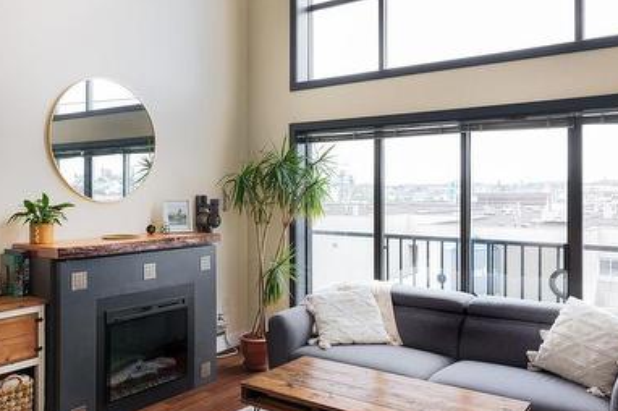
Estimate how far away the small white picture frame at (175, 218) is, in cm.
433.2
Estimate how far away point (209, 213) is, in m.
4.480
